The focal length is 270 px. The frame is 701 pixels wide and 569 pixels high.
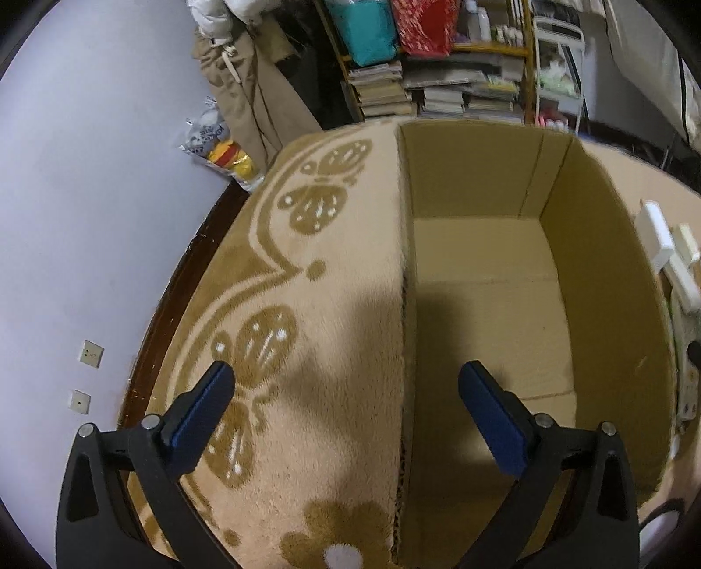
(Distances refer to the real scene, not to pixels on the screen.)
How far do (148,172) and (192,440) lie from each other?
106.3cm

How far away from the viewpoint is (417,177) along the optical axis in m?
0.199

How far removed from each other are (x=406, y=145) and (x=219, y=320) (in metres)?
0.268

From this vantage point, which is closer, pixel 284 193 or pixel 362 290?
pixel 362 290

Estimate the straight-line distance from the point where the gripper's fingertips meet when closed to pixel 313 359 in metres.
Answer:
0.106

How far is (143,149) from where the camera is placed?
0.682 meters

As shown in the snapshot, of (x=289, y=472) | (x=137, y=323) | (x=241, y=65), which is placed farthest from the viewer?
(x=137, y=323)

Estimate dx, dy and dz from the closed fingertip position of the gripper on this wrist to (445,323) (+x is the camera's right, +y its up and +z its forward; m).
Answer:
(0.077, 0.006, 0.069)

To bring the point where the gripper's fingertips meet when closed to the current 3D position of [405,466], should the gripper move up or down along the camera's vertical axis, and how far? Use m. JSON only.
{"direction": "down", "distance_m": 0.029}

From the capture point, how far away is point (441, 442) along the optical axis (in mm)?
161

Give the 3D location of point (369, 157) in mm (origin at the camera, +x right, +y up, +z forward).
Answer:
(32, 179, 347)

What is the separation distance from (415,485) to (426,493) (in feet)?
0.038

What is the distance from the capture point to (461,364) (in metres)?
0.183

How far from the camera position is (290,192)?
14.53 inches

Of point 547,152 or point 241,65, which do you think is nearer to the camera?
point 547,152

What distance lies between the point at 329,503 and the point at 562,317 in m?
0.241

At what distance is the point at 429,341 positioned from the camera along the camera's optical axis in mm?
197

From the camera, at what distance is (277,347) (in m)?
0.247

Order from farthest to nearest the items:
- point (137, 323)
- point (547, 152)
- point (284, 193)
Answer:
point (137, 323) > point (284, 193) > point (547, 152)

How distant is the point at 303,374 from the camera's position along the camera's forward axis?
225 mm

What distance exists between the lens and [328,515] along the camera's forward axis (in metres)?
0.156

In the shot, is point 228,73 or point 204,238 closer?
point 228,73

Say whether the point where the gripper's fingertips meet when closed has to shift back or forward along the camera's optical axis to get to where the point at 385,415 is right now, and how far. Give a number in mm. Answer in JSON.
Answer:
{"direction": "forward", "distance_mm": 56}

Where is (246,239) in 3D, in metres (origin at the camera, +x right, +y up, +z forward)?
(-0.137, 0.064, 0.351)

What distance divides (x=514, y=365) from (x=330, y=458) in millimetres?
159

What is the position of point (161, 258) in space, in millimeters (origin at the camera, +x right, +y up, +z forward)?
(-727, 107, 884)

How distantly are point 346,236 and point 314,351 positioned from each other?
12.6 cm
